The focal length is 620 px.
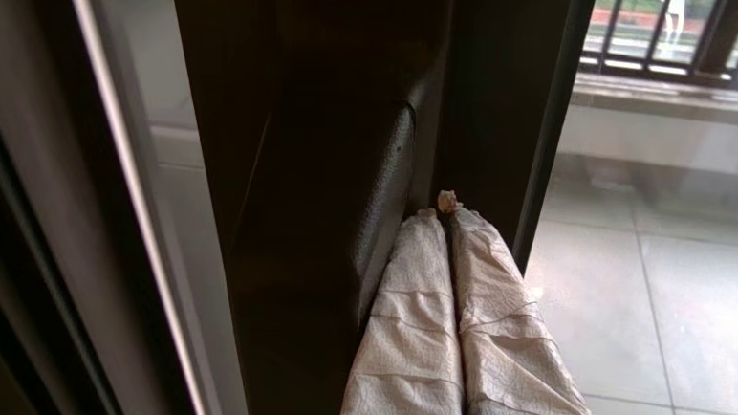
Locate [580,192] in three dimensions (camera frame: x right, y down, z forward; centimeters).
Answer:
(62.6, -4.2, 180.8)

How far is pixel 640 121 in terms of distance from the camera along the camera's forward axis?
1736mm

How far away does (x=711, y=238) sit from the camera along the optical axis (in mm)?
1661

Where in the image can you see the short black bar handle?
(383, 190)

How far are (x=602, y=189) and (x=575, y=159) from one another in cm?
12.3

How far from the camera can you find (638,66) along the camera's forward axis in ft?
5.831

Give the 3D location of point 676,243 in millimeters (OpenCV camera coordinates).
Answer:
(838, 98, 1643)

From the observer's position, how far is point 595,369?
1.336 meters

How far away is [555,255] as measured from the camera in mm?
1610

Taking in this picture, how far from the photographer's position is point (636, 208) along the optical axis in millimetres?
1749

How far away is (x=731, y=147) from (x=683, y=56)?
11.36 inches

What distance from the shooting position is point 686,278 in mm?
1546

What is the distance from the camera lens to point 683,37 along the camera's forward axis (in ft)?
5.653

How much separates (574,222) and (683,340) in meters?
0.444
